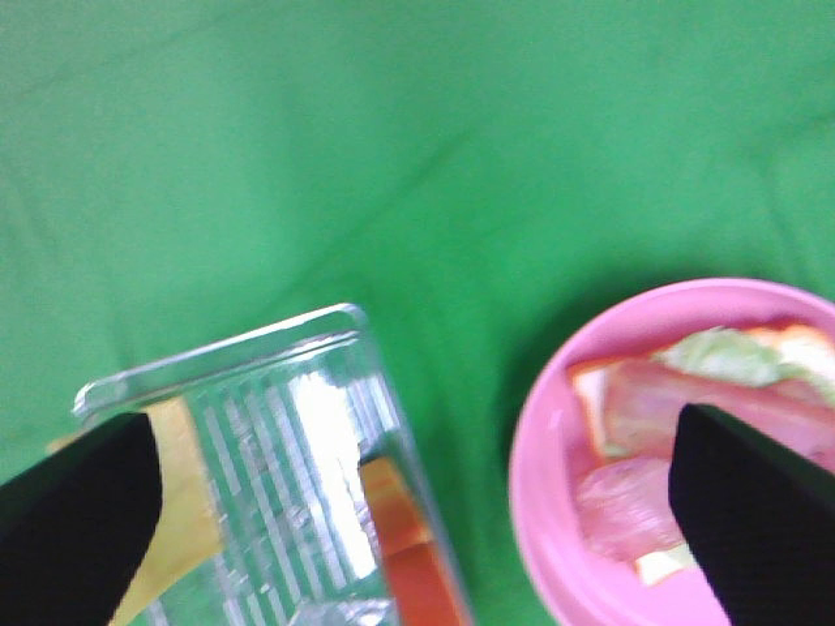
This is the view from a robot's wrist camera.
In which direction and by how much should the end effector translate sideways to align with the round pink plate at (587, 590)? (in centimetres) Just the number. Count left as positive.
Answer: -8.7
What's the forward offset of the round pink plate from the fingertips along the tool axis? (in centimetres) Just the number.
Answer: 14.3
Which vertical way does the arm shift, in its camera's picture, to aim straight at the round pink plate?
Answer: down
